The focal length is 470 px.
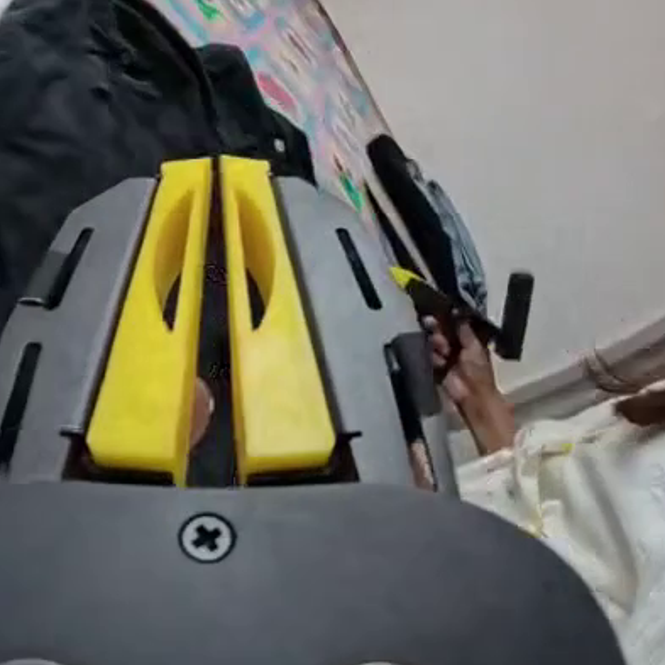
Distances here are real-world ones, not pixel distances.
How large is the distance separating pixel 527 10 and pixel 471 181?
26.94 inches

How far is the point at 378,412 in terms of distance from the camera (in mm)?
77

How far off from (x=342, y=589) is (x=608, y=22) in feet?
6.390

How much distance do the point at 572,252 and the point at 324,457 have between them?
5.431 ft

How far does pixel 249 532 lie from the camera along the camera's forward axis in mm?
57

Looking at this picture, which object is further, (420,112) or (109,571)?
(420,112)

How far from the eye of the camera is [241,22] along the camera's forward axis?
2.803 ft

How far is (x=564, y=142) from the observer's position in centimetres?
145.8

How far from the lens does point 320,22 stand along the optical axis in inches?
65.41

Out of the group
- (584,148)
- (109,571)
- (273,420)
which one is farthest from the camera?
(584,148)

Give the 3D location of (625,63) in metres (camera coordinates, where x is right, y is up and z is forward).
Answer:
(1.082, 0.815, 1.343)

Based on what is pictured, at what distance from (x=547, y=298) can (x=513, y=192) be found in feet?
1.217

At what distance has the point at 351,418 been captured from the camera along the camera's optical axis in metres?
0.076

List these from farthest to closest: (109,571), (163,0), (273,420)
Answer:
1. (163,0)
2. (273,420)
3. (109,571)

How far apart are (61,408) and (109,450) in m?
0.010

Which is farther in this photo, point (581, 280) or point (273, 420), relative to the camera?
point (581, 280)

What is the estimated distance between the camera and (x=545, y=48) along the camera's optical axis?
4.677ft

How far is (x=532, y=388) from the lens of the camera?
1.576 metres

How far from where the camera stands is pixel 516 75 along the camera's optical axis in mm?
1475

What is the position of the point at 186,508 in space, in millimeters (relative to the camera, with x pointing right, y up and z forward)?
(-17, -23, 57)

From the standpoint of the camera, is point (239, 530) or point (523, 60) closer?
point (239, 530)

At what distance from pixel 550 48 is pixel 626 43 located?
0.290 meters

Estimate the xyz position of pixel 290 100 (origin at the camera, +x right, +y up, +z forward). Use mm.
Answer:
(-78, 479, 911)
